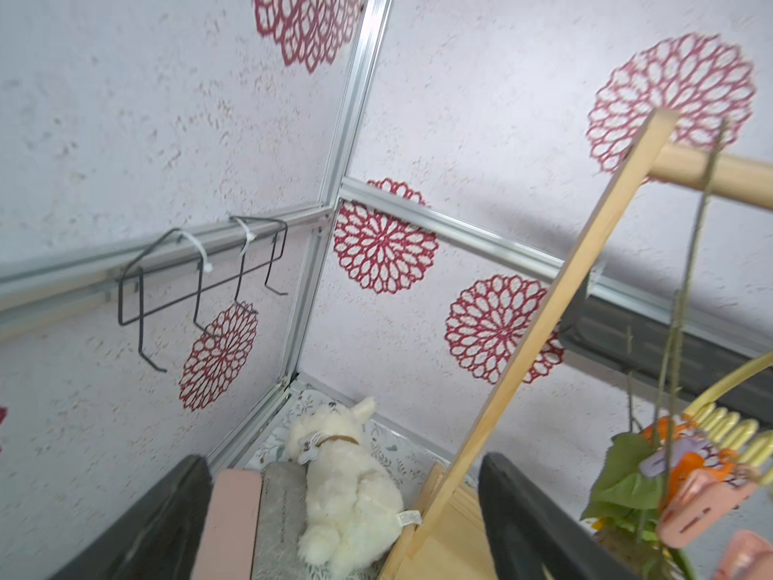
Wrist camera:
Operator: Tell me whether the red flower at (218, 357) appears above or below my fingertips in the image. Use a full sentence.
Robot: In the image, the red flower at (218, 357) is above the fingertips.
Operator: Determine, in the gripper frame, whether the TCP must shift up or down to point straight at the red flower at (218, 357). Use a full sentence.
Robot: To aim directly at the red flower at (218, 357), the end effector must shift, in its own frame, down.
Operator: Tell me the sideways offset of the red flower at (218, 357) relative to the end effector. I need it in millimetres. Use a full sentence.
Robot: The arm's lateral step to align the jaws with the red flower at (218, 357) is 202 millimetres left.
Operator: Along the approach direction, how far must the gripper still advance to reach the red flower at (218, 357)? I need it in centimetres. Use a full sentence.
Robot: The fingertips would draw even with the red flower at (218, 357) after a forward move of 33.1 centimetres.
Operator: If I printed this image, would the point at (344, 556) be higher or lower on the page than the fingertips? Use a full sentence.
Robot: In the image, the point at (344, 556) appears lower than the fingertips.
